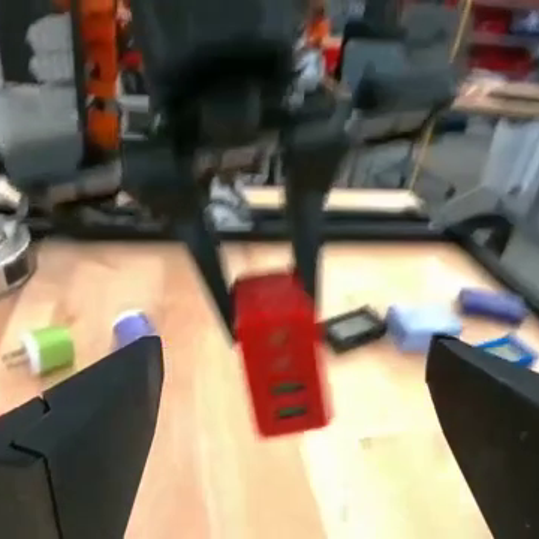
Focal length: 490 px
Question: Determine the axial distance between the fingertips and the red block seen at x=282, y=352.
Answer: 5.3 cm.

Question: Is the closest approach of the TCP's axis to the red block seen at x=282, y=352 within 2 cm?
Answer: No.

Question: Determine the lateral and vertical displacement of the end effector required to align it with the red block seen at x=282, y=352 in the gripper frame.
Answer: Right: 0.2 cm, down: 3.1 cm.

